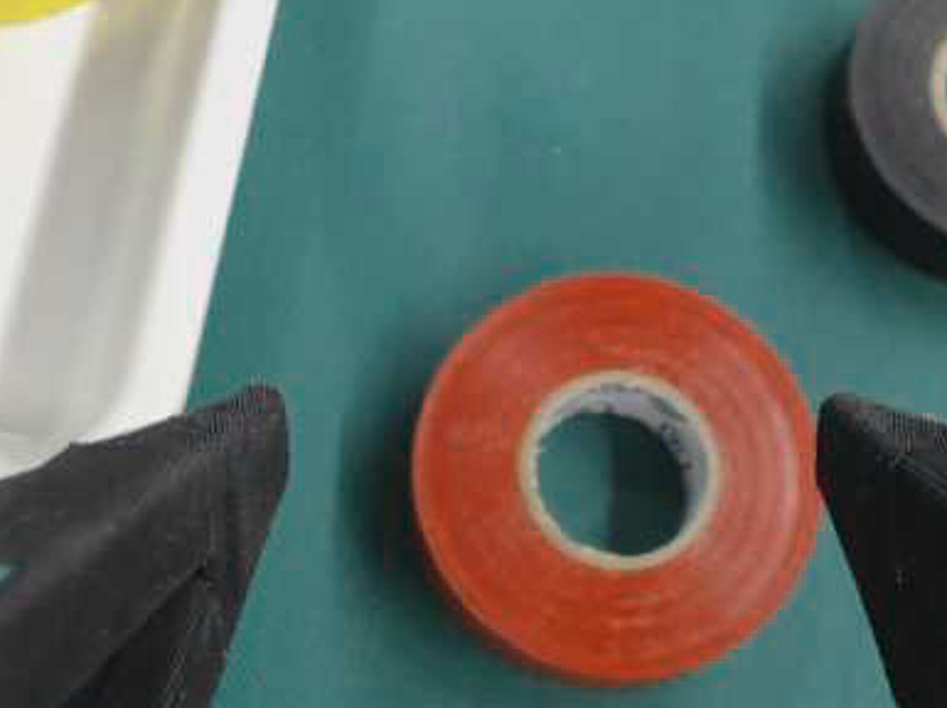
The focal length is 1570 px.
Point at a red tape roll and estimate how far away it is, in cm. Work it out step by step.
Location: (635, 347)
Endpoints: (595, 275), (635, 681)
Size in pixels = √((635 − 595)² + (681 − 275)²) = 408 px
True size ≈ 7.3 cm
Depth = focal length × true size / size in pixels = 1570 × 7.3 / 408 = 28.1 cm
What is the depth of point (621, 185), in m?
0.313
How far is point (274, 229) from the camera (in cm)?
30.1
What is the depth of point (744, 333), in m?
0.286
